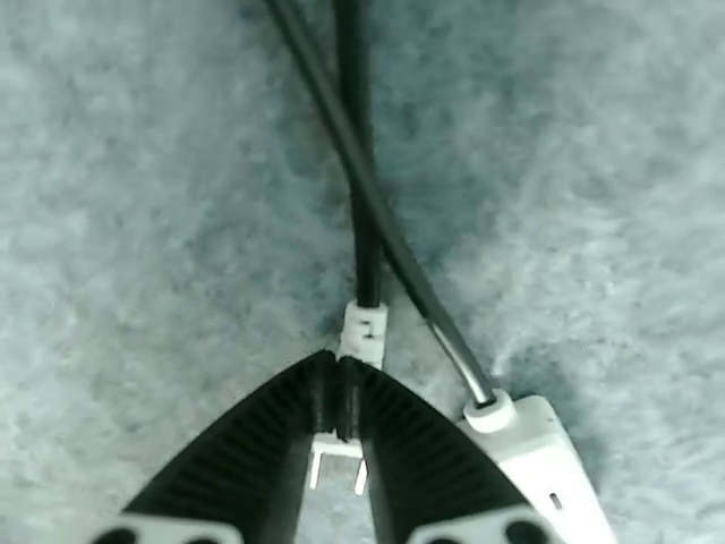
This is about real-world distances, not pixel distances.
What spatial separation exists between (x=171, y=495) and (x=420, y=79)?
0.087 m

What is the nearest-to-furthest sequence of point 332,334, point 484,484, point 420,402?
point 484,484
point 420,402
point 332,334

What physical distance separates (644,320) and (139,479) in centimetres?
14.4

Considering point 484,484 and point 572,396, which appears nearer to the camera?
point 484,484

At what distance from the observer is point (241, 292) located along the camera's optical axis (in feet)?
0.404

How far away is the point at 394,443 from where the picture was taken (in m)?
0.098

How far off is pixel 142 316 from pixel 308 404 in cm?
5.0

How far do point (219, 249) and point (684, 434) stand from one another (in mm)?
133

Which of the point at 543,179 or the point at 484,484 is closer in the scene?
the point at 484,484

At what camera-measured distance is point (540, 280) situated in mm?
121

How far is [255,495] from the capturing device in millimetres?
85

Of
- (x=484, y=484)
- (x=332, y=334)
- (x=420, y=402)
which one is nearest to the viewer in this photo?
(x=484, y=484)

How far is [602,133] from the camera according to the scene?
0.107 m

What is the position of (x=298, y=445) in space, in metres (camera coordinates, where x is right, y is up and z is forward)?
(-0.015, -0.034, 0.100)

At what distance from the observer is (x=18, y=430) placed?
14.0cm

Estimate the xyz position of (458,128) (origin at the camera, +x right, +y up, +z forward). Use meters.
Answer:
(0.017, 0.030, 0.106)

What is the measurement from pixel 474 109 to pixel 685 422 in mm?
103

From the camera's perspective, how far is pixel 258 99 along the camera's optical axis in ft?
0.342

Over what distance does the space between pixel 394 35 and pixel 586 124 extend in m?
0.043

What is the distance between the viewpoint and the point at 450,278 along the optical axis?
0.121 metres

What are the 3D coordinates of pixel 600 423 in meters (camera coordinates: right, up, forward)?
(0.061, -0.041, 0.139)

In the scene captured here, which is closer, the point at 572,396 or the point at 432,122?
the point at 432,122

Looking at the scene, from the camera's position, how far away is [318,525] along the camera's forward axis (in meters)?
0.156
